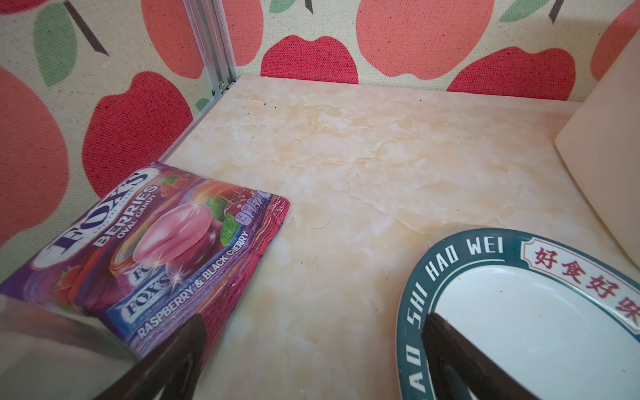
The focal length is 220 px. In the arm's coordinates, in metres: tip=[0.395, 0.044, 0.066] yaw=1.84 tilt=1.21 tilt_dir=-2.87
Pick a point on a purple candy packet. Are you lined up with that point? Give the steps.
Purple candy packet: pixel (155, 235)
Where the gripper would land if lowered straight down: (315, 351)
Gap right in the picture ≈ -0.107 m
Gap up in the picture ≈ 0.056 m
Picture right, in the arm's axes = (cos(yaw), sin(yaw)) = (cos(1.84), sin(1.84)) = (-0.266, 0.964)
Picture up, in the arm's axes = (-sin(yaw), cos(yaw)) = (-0.964, -0.266)
Move = gap right × picture right + gap up × picture up = -0.107 × (-0.266, 0.964) + 0.056 × (-0.964, -0.266) = (-0.026, -0.118) m
Target = tip + move = (0.395, 0.044) + (-0.026, -0.118) = (0.369, -0.074) m
Distance to move = √((-0.026)² + (-0.118)²) = 0.121 m
Lined up (within 0.02 m)? 0.121 ≥ 0.02, so no
